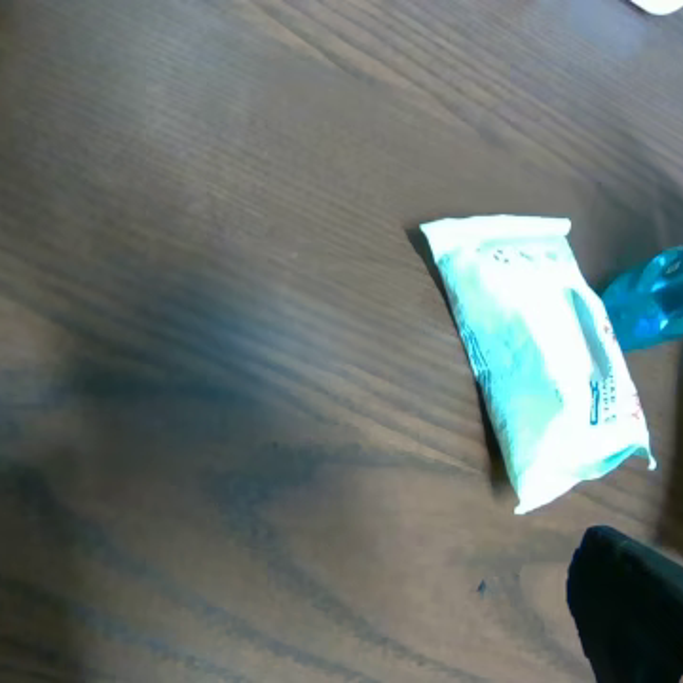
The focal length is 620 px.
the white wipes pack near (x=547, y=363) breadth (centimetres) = 5.6
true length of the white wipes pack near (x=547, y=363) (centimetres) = 11.4
